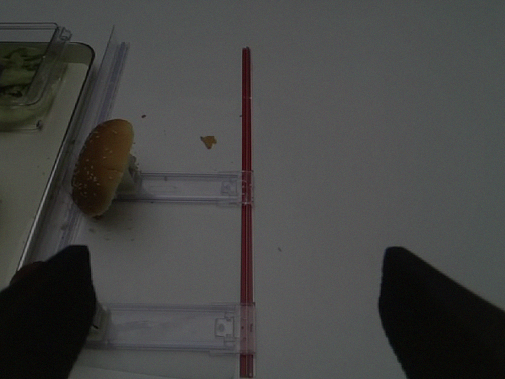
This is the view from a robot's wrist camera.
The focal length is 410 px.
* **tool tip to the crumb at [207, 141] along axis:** 33 centimetres
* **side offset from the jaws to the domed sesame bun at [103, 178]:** 11 centimetres to the left
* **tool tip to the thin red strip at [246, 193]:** 29 centimetres
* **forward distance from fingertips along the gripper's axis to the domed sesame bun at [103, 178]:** 20 centimetres
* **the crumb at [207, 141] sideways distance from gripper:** 3 centimetres to the left
